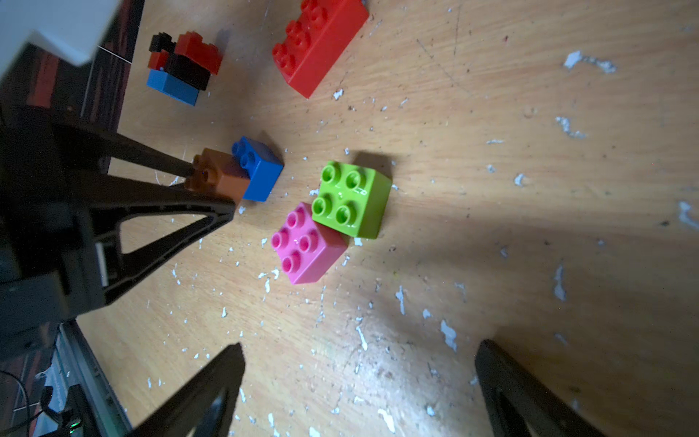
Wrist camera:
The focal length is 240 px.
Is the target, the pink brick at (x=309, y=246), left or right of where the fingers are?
left
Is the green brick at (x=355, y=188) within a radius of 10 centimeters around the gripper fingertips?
yes
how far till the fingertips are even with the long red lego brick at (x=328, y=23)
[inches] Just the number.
5
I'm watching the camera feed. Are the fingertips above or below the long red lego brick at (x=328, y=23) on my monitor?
below
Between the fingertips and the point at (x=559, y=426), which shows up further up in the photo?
the fingertips
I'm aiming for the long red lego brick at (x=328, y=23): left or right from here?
left
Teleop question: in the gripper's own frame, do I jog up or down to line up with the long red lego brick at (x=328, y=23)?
up
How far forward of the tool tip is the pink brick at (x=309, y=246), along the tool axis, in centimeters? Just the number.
4
